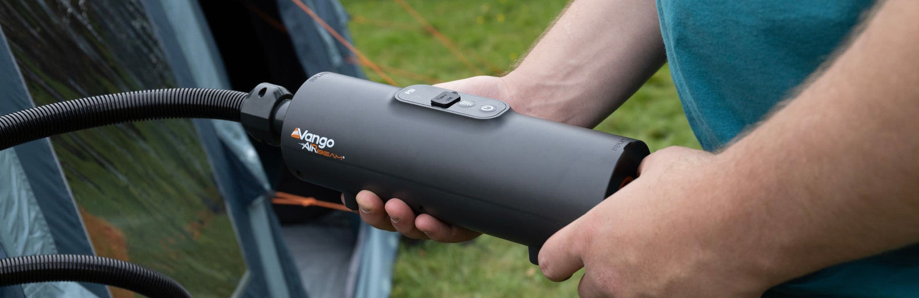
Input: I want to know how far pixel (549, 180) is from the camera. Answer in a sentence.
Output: Measured from the camera, pixel (549, 180) is 696mm away.
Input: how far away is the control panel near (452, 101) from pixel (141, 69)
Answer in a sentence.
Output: Taking depth into account, pixel (141, 69) and the control panel near (452, 101) are 586mm apart.
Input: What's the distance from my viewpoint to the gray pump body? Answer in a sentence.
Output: The estimated depth of the gray pump body from the camera is 730mm.
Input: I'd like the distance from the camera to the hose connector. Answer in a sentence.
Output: Along the camera's viewing axis, the hose connector is 806mm out.
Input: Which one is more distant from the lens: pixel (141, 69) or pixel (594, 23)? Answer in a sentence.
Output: When pixel (141, 69) and pixel (594, 23) are compared by camera distance, the farther is pixel (141, 69).
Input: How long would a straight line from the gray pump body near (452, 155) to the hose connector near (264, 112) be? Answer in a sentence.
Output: The segment joining the gray pump body near (452, 155) and the hose connector near (264, 112) has a length of 175mm.
